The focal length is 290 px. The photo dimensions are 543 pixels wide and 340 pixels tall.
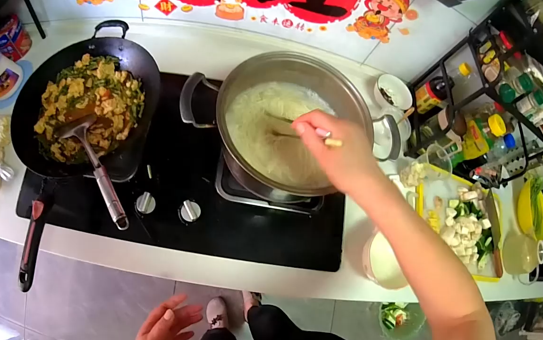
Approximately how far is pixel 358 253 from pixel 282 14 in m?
0.582

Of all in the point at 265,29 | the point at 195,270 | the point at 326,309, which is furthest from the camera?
the point at 326,309

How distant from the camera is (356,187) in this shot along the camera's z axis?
327 mm

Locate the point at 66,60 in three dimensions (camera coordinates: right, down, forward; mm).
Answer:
(-479, -285, 534)

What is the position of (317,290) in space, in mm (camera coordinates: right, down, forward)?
(102, 253, 576)

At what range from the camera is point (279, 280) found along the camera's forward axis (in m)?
0.556

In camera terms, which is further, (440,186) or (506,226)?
(506,226)

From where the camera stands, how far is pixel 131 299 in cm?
108.0

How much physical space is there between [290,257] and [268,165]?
0.210 metres

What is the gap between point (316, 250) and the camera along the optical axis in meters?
0.587

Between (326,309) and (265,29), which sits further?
(326,309)

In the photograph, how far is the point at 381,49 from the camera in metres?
0.684

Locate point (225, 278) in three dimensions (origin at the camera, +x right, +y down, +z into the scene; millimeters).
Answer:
(-89, 211, 534)

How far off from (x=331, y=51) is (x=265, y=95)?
0.317 metres

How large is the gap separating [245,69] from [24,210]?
540 mm

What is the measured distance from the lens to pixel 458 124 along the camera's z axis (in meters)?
0.634

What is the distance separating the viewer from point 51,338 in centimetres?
92.3

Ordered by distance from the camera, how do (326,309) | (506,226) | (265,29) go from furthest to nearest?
(326,309) → (506,226) → (265,29)

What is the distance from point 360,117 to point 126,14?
630 millimetres

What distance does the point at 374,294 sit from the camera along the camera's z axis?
58.1 cm

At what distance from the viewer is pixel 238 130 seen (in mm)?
504

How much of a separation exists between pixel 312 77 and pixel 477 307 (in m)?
0.480
